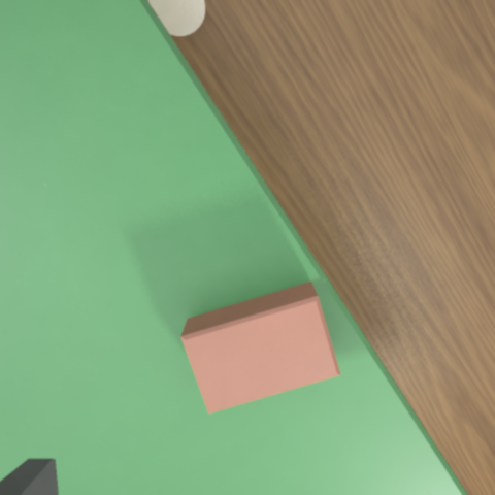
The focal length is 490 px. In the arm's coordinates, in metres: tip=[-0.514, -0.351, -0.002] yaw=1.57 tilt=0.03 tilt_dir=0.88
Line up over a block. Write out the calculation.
Block: pixel (260, 348)
Where the gripper would land: (268, 336)
Error right in the image ~ -0.003 m
Error up in the image ~ -0.004 m
Image right, in the arm's axes = (cos(yaw), sin(yaw)) = (cos(1.57), sin(1.57)) = (0.001, 1.000)
Image up, in the arm's axes = (-sin(yaw), cos(yaw)) = (-1.000, 0.001)
Move = error right * image right + error up * image up = -0.003 * (0.001, 1.000) + (-0.004) * (-1.000, 0.001) = (0.004, -0.003) m
New position = tip + move = (-0.514, -0.351) + (0.004, -0.003) = (-0.510, -0.354) m
Distance to move = sqrt(0.004**2 + (-0.003)**2) = 0.005 m
Lined up before moving (within 0.02 m)? 0.005 < 0.02, so yes
